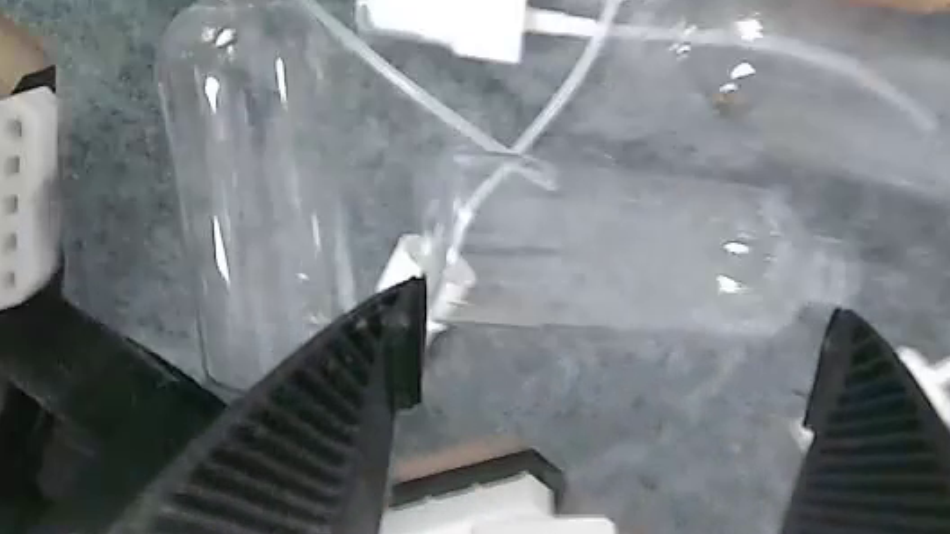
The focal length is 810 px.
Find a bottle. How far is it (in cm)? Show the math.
Pixel: (245, 103)
Endpoints: (176, 170), (330, 145)
Span in pixels = sqrt((330 - 176)**2 + (170 - 145)**2) = 156 px
Physical span ~ 4.5 cm
Depth = focal length * physical span / span in pixels = 810 * 4.5 / 156 = 23.4 cm
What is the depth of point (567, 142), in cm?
22.6
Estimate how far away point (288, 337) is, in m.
0.242
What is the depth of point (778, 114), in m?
0.222
